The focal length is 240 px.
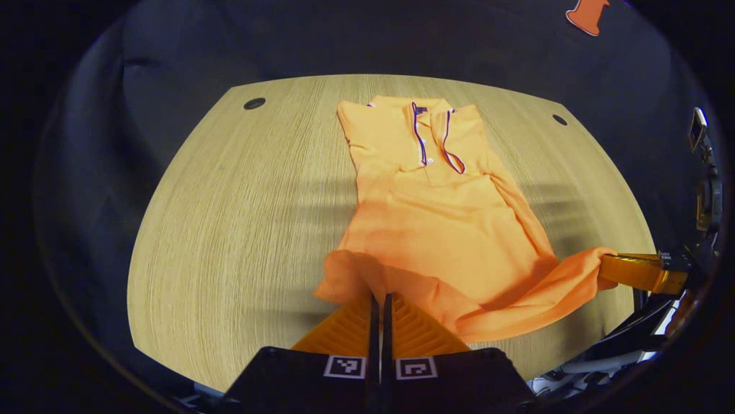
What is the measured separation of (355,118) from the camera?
39.4 cm

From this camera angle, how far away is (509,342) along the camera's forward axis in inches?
7.08

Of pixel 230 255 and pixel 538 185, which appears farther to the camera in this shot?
pixel 538 185

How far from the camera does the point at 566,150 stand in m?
0.38

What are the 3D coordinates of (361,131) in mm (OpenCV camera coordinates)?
(-11, -146, 374)

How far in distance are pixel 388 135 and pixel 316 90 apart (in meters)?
0.28

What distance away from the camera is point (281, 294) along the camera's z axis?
0.23 meters

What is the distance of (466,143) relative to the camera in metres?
0.35

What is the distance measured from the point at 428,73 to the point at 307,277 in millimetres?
631

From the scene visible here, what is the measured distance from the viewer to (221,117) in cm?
43.9

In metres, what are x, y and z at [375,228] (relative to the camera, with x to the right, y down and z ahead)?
(0.009, 0.028, 0.269)

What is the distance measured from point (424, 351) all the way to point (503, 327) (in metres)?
0.15

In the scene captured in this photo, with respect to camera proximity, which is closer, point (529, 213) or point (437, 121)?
point (529, 213)

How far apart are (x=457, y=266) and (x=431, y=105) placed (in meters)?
0.39

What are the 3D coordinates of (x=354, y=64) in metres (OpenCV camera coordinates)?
(-0.041, -0.427, 0.507)

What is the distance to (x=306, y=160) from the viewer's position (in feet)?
1.14

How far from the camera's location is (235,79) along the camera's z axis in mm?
501

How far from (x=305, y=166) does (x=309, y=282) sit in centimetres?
19.5

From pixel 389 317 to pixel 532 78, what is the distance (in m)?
0.80

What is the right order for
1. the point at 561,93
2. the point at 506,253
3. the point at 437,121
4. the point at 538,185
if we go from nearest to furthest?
the point at 506,253 < the point at 538,185 < the point at 437,121 < the point at 561,93

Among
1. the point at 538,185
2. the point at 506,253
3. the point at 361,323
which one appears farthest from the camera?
the point at 538,185

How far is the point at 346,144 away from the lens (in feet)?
1.22

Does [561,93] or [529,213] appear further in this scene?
[561,93]
